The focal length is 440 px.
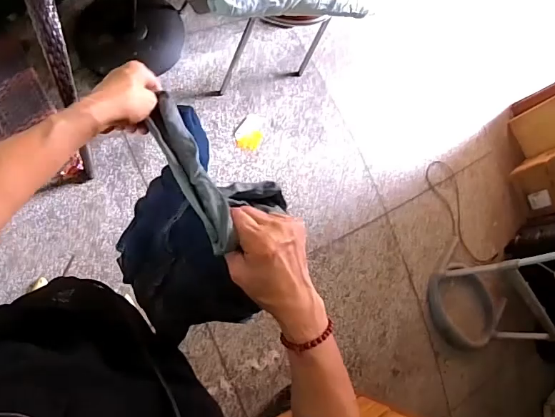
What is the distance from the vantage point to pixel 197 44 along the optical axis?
153.1 centimetres

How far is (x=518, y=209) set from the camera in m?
1.966

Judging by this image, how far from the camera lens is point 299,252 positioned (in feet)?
1.291

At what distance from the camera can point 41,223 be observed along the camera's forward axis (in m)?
1.201

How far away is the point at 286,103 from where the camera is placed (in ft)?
5.237

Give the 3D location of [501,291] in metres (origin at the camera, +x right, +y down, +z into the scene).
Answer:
(1.007, 0.340, 1.731)

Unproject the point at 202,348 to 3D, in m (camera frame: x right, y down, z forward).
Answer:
(-0.225, 0.445, 1.344)

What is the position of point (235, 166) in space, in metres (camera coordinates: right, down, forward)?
(-0.138, -0.138, 1.462)

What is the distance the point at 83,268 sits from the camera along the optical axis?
1.255m

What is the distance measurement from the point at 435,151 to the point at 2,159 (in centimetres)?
181.5

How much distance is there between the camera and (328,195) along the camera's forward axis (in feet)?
5.220

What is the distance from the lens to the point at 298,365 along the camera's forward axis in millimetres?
388

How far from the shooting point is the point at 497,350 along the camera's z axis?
65.36 inches

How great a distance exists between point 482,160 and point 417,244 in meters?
0.596

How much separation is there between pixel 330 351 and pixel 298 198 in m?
1.118
